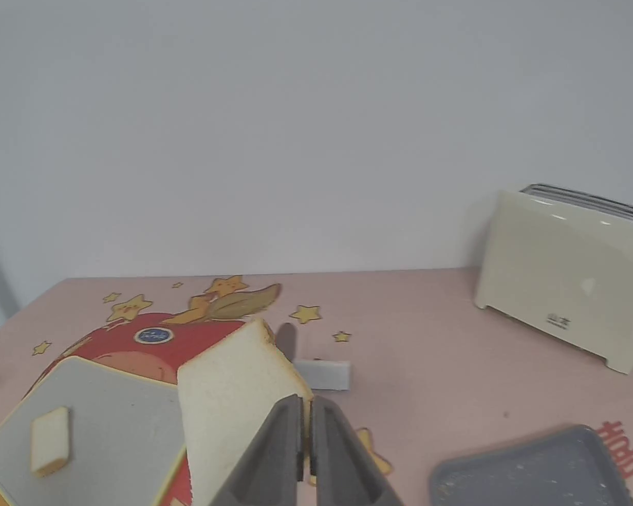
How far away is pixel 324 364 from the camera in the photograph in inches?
8.00

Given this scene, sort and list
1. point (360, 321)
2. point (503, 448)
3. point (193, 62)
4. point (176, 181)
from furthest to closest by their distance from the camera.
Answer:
point (176, 181), point (193, 62), point (360, 321), point (503, 448)

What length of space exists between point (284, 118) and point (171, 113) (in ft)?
0.55

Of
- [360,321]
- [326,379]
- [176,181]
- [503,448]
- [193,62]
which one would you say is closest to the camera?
[503,448]

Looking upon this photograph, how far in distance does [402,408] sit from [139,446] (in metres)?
0.19

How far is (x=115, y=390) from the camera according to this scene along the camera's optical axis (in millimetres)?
178

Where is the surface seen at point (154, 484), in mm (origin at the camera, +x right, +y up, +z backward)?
(-102, -146, -115)

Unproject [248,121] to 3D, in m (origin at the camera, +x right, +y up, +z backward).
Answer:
(-0.099, 0.195, -0.366)

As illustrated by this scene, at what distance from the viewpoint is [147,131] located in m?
0.34

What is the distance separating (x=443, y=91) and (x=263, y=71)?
0.957 ft

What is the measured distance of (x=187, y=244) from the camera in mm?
427

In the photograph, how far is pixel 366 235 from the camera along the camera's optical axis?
1.215ft

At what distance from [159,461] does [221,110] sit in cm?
41.3

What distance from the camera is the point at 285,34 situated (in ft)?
1.05

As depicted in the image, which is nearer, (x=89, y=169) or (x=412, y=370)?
(x=412, y=370)

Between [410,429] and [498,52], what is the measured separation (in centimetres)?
59.0

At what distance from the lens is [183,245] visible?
0.43 metres

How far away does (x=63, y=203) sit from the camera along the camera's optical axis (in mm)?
348

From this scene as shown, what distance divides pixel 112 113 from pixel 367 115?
1.285 feet

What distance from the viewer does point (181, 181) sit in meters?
0.38

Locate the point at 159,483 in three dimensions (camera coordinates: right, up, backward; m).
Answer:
(-0.099, -0.145, -0.117)

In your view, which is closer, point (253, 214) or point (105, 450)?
point (105, 450)

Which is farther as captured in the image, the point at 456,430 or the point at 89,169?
the point at 89,169
